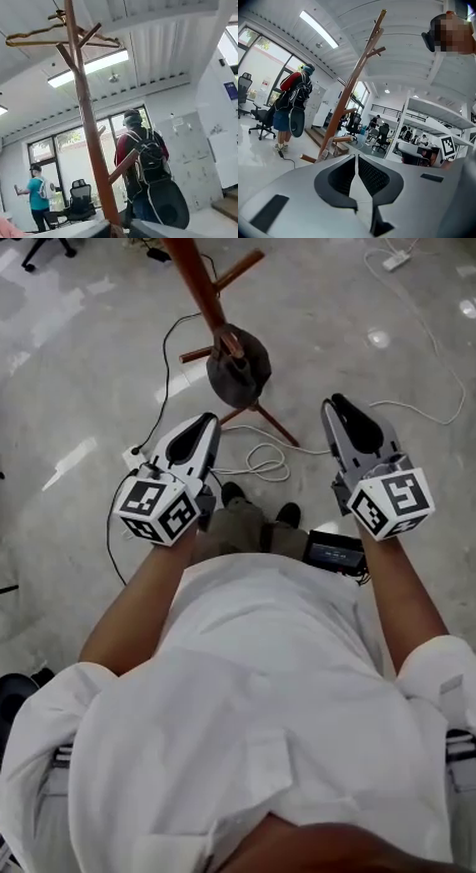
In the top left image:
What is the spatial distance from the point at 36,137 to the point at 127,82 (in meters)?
2.870

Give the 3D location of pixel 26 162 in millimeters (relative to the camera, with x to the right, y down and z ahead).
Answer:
(-2577, 1127, 3794)

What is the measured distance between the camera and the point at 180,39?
2.466m

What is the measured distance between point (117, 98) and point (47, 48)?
1.980 metres

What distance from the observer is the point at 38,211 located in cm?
260.8

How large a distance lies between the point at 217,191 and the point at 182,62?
104.41 inches

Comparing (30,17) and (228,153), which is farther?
(228,153)

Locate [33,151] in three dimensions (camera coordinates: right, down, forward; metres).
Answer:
(-2.490, 0.870, 4.096)

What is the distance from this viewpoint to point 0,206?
312.1 centimetres

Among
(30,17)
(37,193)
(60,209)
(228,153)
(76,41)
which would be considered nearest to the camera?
(76,41)

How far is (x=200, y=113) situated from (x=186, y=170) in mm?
1399

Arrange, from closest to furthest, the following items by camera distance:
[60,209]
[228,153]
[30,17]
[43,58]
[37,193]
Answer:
[30,17] → [43,58] → [228,153] → [37,193] → [60,209]

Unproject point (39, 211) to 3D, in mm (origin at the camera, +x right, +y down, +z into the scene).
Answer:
(-1688, 1851, 2614)

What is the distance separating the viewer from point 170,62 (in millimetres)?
3027

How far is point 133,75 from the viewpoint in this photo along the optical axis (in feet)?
10.461

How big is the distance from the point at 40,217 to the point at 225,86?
513.9 cm

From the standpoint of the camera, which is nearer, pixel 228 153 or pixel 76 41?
pixel 76 41

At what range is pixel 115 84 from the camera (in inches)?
130.55

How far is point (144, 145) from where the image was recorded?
137.4cm

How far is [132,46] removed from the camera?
243.1 centimetres

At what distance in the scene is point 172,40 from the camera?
246.8 centimetres

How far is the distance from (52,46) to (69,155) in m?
2.722

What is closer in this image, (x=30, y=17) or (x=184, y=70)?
(x=30, y=17)
